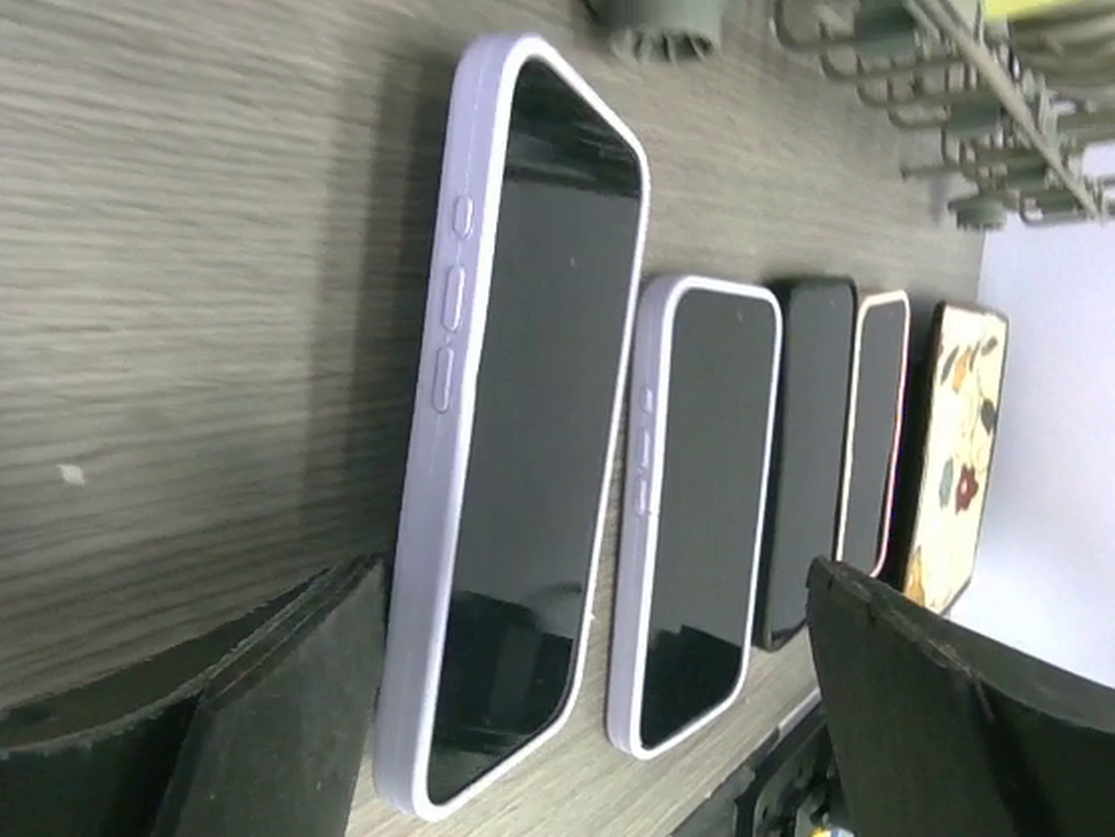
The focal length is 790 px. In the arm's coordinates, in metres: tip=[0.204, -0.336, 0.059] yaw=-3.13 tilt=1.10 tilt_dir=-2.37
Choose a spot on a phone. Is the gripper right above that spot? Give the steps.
Phone: at (545, 179)
Going straight down, the gripper lands at: (497, 555)
Error right in the picture ≈ 0.015 m
Error up in the picture ≈ 0.075 m
Picture right, in the arm's axes = (cos(yaw), sin(yaw)) = (cos(-3.13), sin(-3.13)) = (-1.000, -0.012)
Picture up, in the arm's axes = (-sin(yaw), cos(yaw)) = (0.012, -1.000)
Move = error right × picture right + error up × picture up = 0.015 × (-1.000, -0.012) + 0.075 × (0.012, -1.000) = (-0.014, -0.075) m
Target = tip + move = (0.204, -0.336) + (-0.014, -0.075) = (0.190, -0.411) m
Distance to move = √((-0.014)² + (-0.075)²) = 0.076 m
Lined up (within 0.02 m)? 0.076 ≥ 0.02, so no
